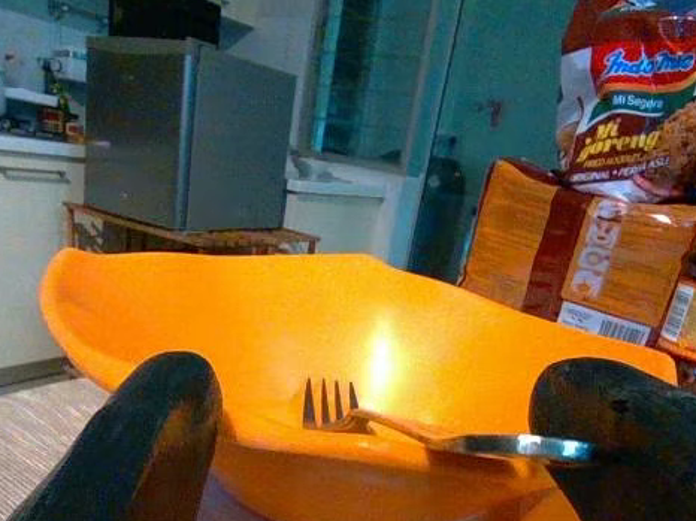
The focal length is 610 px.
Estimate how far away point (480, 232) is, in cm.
51.5
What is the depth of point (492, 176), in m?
0.503
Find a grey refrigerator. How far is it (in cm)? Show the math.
Position in the image: (187, 118)
Edge pixels: (184, 228), (192, 41)
Size in pixels = √((192 - 184)² + (228 - 41)²) = 187 px
Actual size ≈ 44.2 cm
Depth = focal length · actual size / size in pixels = 610 · 44.2 / 187 = 144.2 cm
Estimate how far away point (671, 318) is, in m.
0.398
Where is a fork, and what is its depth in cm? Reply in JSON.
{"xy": [568, 451], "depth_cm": 8.0}
